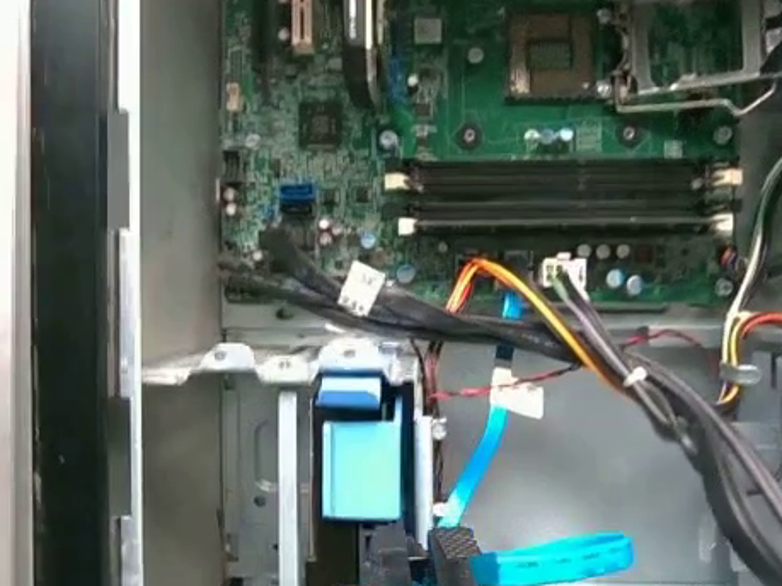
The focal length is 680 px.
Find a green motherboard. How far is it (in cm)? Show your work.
Position in the image: (493, 147)
Endpoints: (223, 89), (722, 94)
Apparent span = sqrt((722 - 223)^2 + (94 - 89)^2) = 499 px
True span: about 23.1 cm
Distance = focal length * true span / apparent span = 680 * 23.1 / 499 = 31.5 cm
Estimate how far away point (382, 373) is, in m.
0.186
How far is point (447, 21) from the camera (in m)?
0.324
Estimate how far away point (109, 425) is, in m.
0.177
